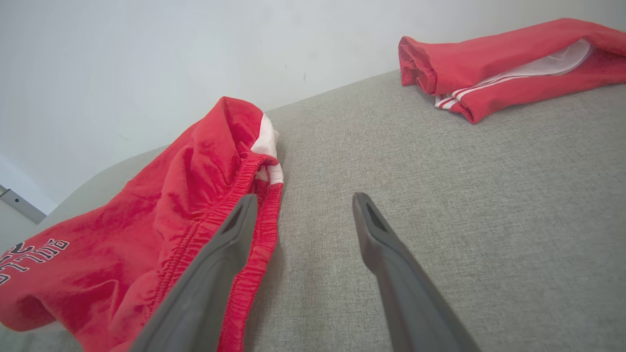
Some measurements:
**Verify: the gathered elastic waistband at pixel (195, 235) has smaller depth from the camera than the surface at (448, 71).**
Yes

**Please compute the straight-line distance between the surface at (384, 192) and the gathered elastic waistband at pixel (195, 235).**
14.3 cm

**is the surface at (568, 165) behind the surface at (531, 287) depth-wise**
Yes

